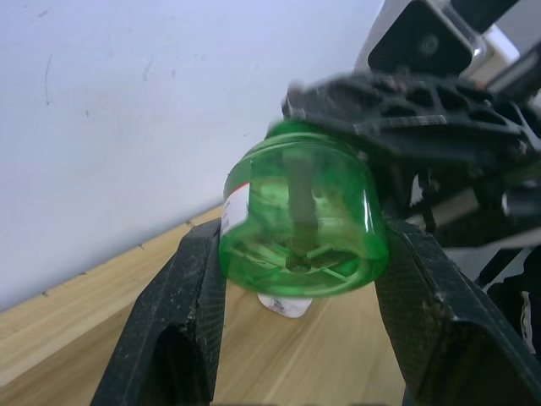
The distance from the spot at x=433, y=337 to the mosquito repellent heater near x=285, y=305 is 10.7 inches.
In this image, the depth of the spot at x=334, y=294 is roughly 3.5 inches.
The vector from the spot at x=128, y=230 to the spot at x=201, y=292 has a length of 13.6 inches.
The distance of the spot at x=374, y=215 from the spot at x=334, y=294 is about 1.0 inches.
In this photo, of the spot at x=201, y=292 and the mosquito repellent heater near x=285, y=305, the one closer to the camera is the spot at x=201, y=292.
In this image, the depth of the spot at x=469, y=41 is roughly 4.5 inches.
